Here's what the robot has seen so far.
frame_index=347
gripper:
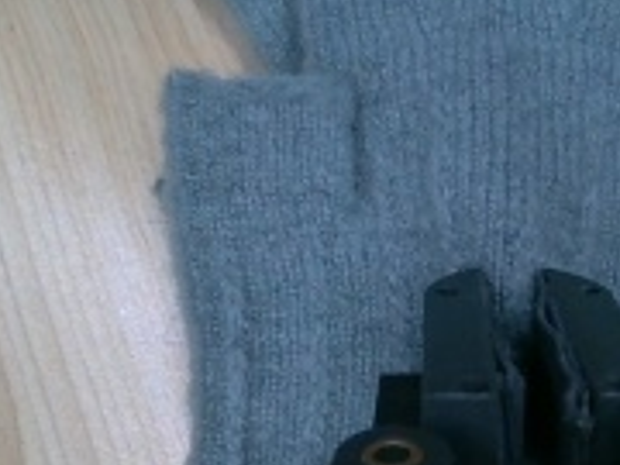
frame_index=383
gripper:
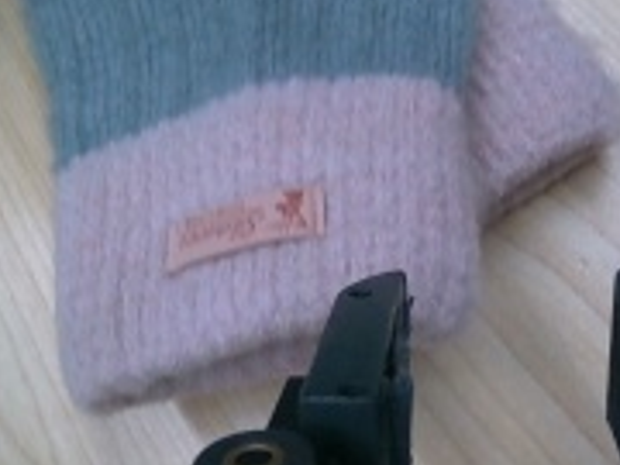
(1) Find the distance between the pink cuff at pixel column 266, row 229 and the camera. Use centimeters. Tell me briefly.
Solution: I'd estimate 14.4 centimeters.
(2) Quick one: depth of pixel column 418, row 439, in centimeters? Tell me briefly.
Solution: Pixel column 418, row 439 sits about 15.2 centimeters away.
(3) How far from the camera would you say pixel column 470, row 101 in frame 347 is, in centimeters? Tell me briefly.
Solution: I'd estimate 10.5 centimeters.
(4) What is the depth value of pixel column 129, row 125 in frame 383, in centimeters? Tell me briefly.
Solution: It's 17.0 centimeters away.
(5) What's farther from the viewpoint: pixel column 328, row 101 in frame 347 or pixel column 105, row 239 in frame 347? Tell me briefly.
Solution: The more distant is pixel column 105, row 239 in frame 347.
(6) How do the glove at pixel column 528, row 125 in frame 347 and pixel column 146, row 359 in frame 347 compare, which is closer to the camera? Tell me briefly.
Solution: I'd say the glove at pixel column 528, row 125 in frame 347.
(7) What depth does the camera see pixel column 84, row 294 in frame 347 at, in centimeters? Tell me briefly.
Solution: Maybe 15.0 centimeters.
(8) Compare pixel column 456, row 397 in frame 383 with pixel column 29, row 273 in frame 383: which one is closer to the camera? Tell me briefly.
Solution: Pixel column 456, row 397 in frame 383, I think.
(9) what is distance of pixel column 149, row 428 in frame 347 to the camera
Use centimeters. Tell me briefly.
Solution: It's roughly 14.4 centimeters from the lens.
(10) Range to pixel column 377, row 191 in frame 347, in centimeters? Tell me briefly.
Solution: 10.4 centimeters from the camera.
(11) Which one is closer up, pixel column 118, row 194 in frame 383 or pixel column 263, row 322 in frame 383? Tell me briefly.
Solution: The nearer one is pixel column 263, row 322 in frame 383.
